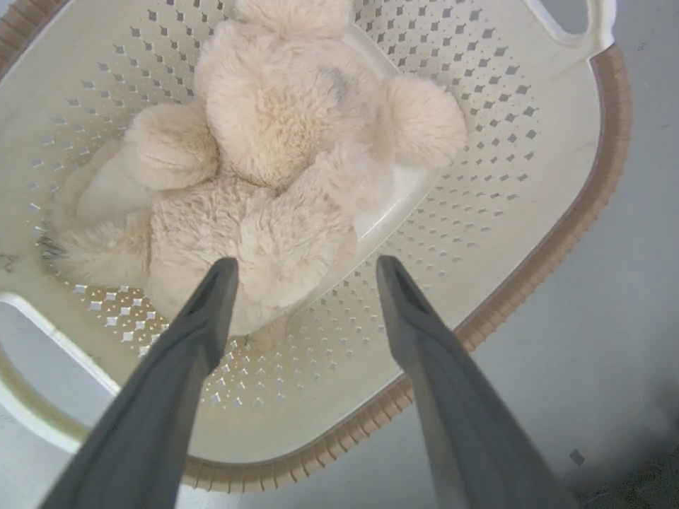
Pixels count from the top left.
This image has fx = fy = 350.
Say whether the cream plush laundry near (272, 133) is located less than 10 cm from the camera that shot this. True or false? False
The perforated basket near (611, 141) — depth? 17.4 cm
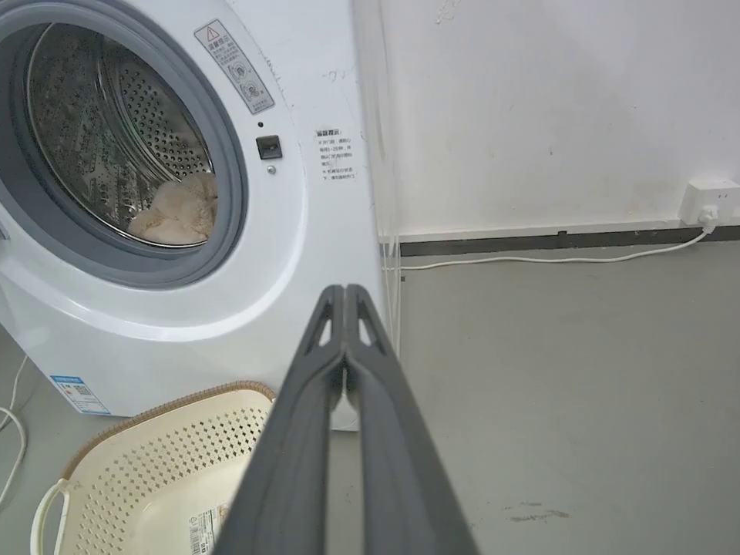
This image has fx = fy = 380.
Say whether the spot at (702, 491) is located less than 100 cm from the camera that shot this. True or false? True
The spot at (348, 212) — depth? 37.1 cm
